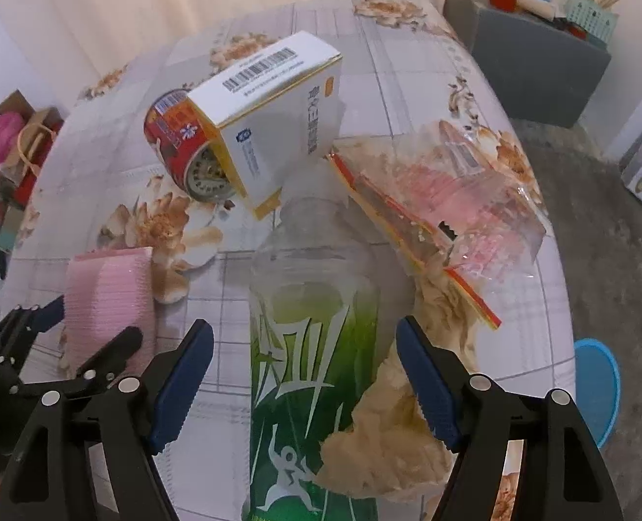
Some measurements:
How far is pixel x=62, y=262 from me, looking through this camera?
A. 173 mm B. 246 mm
B. 246 mm
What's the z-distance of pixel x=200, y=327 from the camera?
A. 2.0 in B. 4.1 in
B. 4.1 in
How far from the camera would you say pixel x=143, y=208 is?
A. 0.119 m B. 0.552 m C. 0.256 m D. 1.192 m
C. 0.256 m
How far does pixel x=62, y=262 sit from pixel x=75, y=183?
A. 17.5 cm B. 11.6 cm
B. 11.6 cm
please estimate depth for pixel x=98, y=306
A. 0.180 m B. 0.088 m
A. 0.180 m
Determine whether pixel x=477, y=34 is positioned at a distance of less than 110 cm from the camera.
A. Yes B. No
A. Yes
